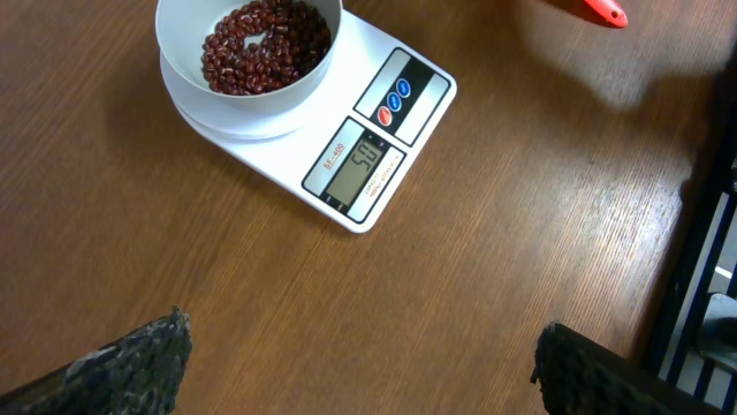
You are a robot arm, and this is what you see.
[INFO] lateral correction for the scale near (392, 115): 18 mm right
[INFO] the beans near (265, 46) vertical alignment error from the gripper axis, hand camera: 58 mm up
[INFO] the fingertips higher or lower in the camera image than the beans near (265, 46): lower
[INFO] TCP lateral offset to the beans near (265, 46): 77 mm left
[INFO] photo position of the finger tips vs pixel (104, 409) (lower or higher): higher
